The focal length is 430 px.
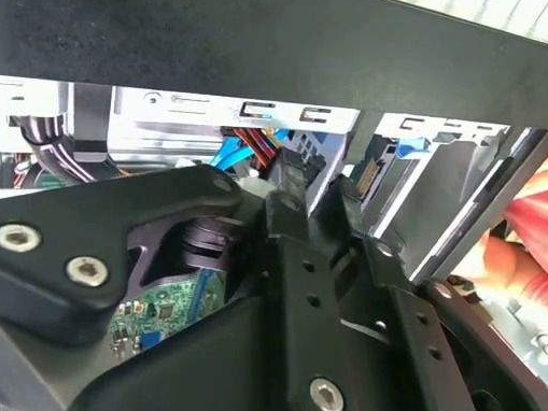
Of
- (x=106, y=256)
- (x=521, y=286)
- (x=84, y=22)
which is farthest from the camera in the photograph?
(x=521, y=286)

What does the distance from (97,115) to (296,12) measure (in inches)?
2.39

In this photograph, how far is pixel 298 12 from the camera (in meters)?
0.116

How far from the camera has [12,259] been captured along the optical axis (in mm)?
64

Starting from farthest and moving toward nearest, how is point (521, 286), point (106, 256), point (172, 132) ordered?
point (521, 286) → point (172, 132) → point (106, 256)

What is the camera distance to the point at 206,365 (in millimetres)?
67

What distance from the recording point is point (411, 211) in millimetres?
298

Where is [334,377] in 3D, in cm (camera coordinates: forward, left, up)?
(6.6, -0.9, -2.7)

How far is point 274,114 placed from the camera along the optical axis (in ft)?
0.458

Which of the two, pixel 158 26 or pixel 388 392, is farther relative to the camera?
pixel 158 26

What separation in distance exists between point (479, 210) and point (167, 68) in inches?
7.67

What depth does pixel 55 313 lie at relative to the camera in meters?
0.063

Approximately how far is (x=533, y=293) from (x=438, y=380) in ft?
2.715

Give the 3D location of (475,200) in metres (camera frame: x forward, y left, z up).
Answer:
(0.237, -0.113, 0.003)

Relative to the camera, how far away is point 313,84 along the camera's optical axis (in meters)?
0.133

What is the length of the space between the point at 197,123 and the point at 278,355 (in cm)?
8.4

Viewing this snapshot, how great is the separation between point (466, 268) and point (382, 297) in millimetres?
585

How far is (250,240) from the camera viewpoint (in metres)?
0.111

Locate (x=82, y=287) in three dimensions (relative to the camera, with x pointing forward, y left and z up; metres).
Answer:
(0.065, 0.029, -0.013)

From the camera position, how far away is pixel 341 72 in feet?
0.440

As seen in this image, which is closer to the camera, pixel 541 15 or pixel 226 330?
pixel 226 330
